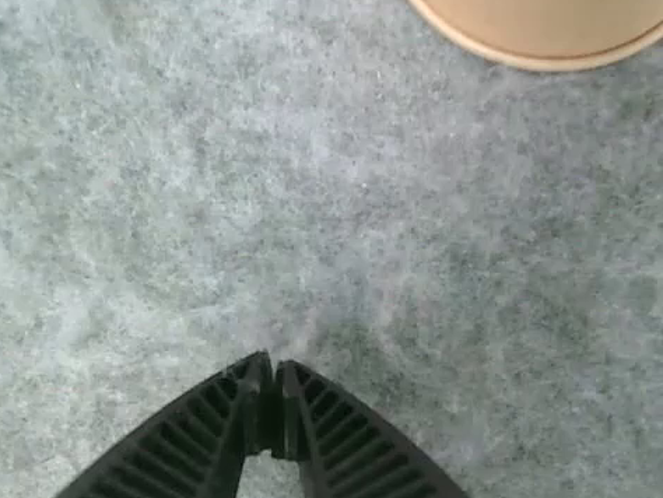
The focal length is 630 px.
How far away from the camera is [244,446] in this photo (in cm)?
11.2

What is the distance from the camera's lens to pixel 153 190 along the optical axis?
0.459 feet

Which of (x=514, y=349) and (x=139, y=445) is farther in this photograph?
(x=514, y=349)

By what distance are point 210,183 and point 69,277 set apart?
3.7 cm

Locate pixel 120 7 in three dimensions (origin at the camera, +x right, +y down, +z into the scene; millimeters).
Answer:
(-48, -55, 145)

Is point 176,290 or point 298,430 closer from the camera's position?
point 298,430

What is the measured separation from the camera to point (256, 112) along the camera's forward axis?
0.143 m

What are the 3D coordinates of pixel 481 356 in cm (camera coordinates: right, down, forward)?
(3.2, 2.3, 13.6)

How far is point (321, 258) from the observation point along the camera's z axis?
5.44 inches

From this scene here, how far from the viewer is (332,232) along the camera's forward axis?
0.139 metres

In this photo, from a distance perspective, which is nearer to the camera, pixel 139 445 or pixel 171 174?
pixel 139 445

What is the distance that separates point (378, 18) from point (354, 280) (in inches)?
2.35

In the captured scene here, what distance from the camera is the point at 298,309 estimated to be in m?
0.136

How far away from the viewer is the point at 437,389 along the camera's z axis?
0.442 feet

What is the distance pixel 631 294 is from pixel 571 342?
17 millimetres

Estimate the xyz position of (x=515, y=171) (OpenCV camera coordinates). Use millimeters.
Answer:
(40, -17, 140)

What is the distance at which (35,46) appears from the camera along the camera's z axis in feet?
0.471

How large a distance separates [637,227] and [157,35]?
0.375 feet

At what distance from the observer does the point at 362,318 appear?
5.37 inches

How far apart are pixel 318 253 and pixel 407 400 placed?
1.46 inches

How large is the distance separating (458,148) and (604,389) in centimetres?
6.1
